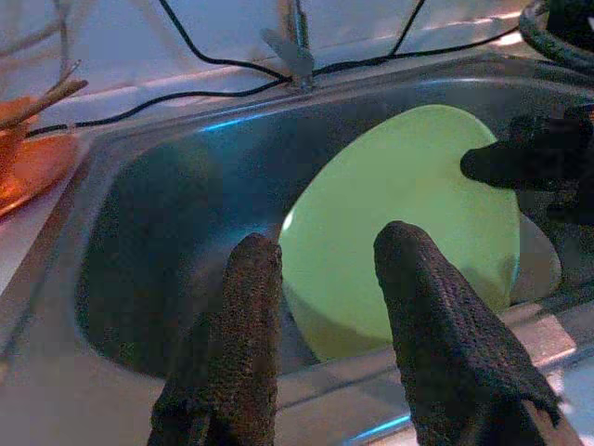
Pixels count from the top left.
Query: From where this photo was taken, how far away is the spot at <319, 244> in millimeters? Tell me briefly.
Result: The camera is 348 mm from the spot at <319, 244>.
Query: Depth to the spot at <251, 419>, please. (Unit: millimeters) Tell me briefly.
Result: About 60 mm.
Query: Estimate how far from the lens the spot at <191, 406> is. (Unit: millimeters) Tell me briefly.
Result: 56 mm or so.
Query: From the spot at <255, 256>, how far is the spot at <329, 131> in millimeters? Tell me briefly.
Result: Roughly 410 mm.
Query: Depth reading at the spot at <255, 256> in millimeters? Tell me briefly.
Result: Roughly 89 mm.
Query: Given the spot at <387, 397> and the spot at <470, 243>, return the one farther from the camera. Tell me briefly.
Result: The spot at <470, 243> is deeper.
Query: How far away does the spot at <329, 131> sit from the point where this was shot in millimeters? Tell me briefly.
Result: Looks like 475 mm.
